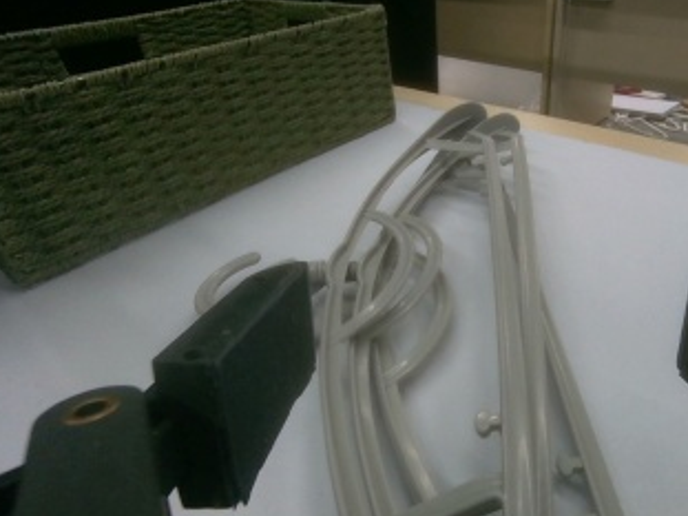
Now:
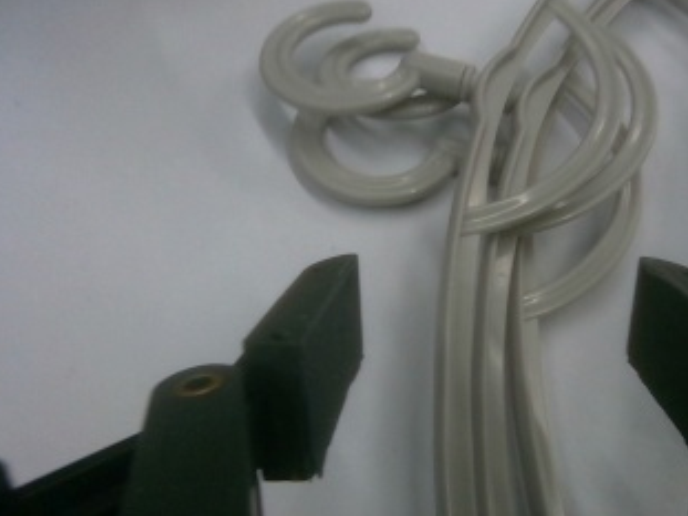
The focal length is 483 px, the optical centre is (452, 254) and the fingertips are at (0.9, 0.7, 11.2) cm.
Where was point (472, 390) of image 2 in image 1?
[350, 433]
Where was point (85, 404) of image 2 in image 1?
out of view
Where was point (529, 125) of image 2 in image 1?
[367, 276]
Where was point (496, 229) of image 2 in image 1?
[354, 332]
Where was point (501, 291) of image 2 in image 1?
[363, 372]
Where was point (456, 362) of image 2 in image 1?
[337, 417]
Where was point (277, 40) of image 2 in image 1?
[202, 290]
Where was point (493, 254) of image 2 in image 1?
[353, 352]
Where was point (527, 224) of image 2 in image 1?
[378, 324]
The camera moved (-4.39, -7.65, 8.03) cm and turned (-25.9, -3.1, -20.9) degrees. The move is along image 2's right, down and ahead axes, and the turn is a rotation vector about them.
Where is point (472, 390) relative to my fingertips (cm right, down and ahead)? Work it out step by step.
Match in image 1: (350, 433)
Lens distortion: small
Corrected for the turn = (350, 433) rotated by (25.9, 3.1, 20.9) degrees = (365, 170)
Shift in y = 170 - 390 = -220 px
Pixels from centre = 170 - 254 = -84 px
Depth = (focal length * move down - pixels from centre * move ahead) / shift = (483 * (-7.65) - (-84) * 8.03) / (-220) = (-3694.95 - (-674.52)) / (-220) = -3020.43 / (-220) = 13.7 cm
Right of the camera = (x - centre x) * depth / focal length = (472 - 452) * 13.7 / 483 = 0.6 cm
Down from the camera = (y - centre y) * depth / focal length = (390 - 254) * 13.7 / 483 = 3.9 cm
Offset = (right, down, depth) - fingertips = (0.6, 3.9, 13.7) - (0.9, 0.7, 11.2) = (-0.3, 3.2, 2.5) cm
Would closing now pinch that exact spot? no
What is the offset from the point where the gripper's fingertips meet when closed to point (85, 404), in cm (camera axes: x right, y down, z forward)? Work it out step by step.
Match in image 1: out of view, so can't triangulate
Depth ≈ 13.4 cm
Right of the camera = (x - centre x) * depth / focal length = (85 - 452) * 13.4 / 483 = -10.2 cm
Down from the camera = (y - centre y) * depth / focal length = (404 - 254) * 13.4 / 483 = 4.2 cm
Offset = (right, down, depth) - fingertips = (-10.2, 4.2, 13.4) - (0.9, 0.7, 11.2) = (-11.1, 3.5, 2.2) cm
Would closing now pinch that exact spot? no
